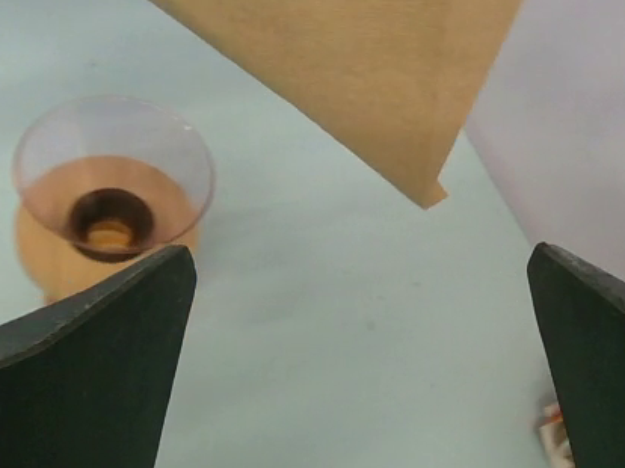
- Pick the nearer of the surface at (482, 320) and the surface at (168, 206).
- The surface at (168, 206)
- Which of these is closer to the viewer: the surface at (135, 62) or the surface at (49, 141)?
- The surface at (49, 141)
- From this vantage point, how far off is the dripper near (112, 200)? A rough figure will do. Say it as you would aloud.
- Forty-five centimetres
- Range to the surface at (49, 388)? A rough figure will do. Say it as you would aloud.
- Nine centimetres
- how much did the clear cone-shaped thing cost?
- can't tell from the photo
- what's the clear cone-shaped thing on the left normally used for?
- brewing pour-over coffee
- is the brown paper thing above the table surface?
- yes, it's up near the camera, above the pale surface.
